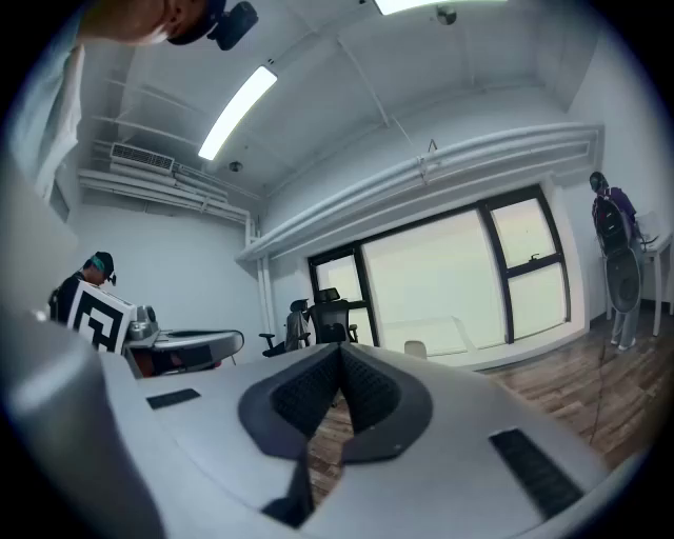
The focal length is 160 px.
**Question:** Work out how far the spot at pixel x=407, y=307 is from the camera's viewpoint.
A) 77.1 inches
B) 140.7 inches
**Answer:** A

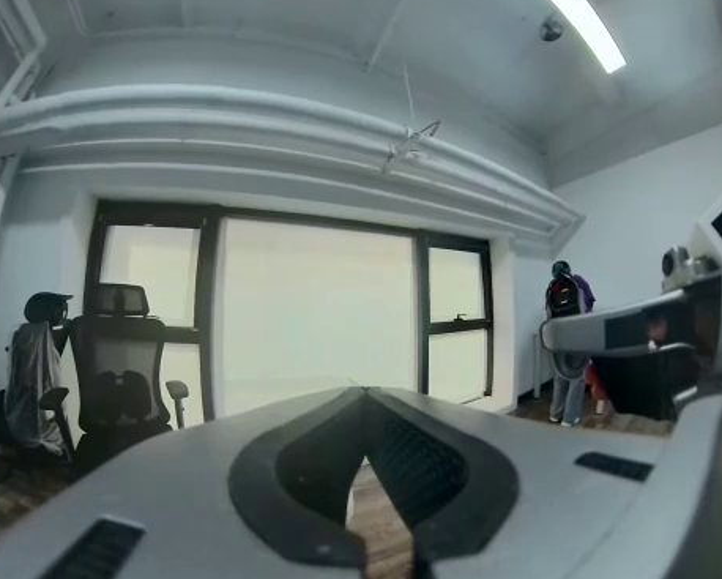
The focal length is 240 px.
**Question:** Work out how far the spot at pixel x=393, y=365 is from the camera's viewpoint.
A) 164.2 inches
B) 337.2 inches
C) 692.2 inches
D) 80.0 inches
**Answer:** D

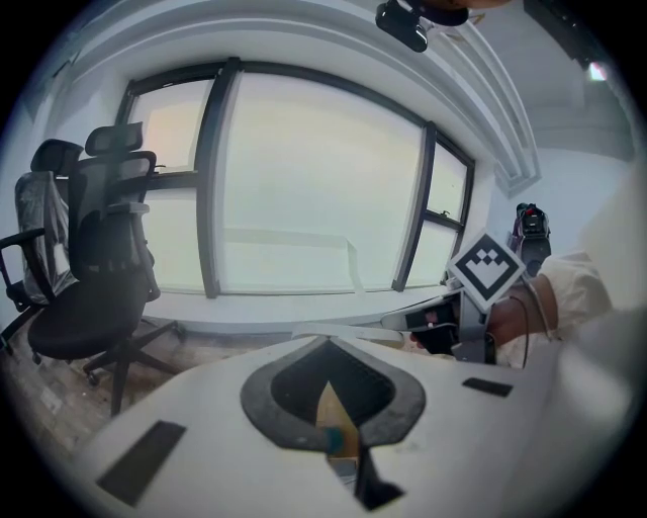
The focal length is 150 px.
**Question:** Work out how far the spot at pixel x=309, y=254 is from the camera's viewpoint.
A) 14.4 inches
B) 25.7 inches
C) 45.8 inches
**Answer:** C

